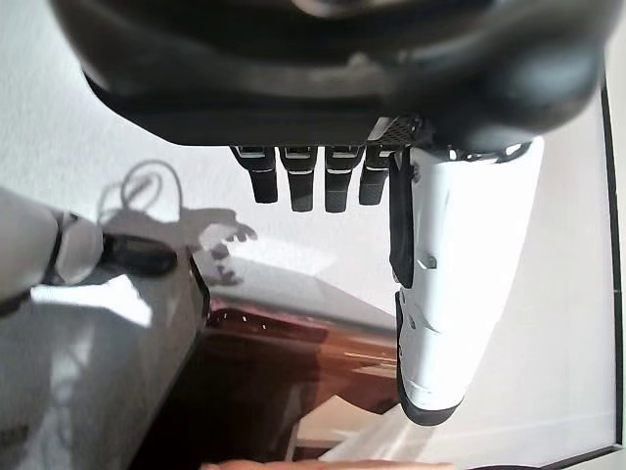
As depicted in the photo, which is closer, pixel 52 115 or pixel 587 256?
pixel 52 115

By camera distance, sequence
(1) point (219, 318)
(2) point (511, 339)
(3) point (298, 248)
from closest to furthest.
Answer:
1. (1) point (219, 318)
2. (3) point (298, 248)
3. (2) point (511, 339)

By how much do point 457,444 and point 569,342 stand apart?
2.223ft

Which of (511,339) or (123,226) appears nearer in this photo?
(123,226)

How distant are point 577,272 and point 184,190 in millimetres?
1491

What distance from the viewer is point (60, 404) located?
0.47 meters

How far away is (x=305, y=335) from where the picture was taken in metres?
0.27

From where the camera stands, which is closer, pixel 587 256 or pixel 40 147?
pixel 40 147

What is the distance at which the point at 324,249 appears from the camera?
2.327 ft

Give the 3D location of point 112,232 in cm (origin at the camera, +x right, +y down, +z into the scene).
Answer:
(-34.3, 0.3, 52.4)

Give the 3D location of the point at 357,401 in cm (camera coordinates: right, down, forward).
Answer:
(4.1, 18.6, 34.3)

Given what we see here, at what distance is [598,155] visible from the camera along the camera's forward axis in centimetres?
147.7

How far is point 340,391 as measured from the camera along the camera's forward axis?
320 millimetres

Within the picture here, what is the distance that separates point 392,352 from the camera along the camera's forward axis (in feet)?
1.01

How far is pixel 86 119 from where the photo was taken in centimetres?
52.5

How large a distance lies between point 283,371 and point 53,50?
0.63 m

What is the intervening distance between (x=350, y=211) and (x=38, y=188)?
1.881ft

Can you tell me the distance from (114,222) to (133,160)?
0.11 m

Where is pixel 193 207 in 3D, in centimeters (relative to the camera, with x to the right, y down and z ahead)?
(-23.6, -4.4, 58.8)

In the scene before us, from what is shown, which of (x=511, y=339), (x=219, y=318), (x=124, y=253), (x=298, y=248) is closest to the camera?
(x=219, y=318)

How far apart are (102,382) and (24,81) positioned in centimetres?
49.1

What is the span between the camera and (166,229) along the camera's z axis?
0.56 m

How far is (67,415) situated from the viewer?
47.8 centimetres
